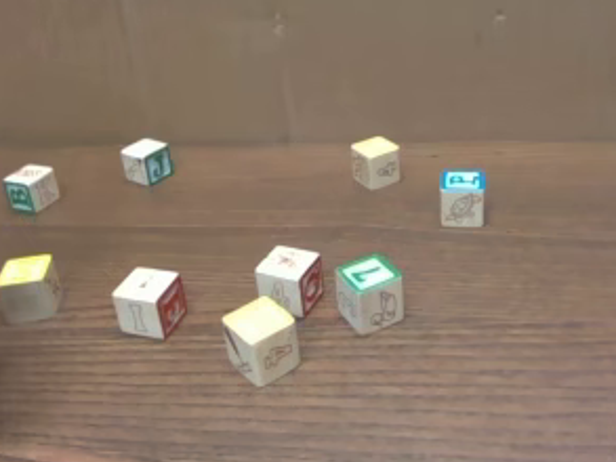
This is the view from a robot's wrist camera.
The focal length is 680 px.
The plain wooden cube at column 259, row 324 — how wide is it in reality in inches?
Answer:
1.6 inches.
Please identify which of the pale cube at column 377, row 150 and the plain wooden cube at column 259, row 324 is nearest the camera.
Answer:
The plain wooden cube.
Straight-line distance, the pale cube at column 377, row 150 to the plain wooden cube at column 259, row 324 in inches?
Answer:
9.0 inches.
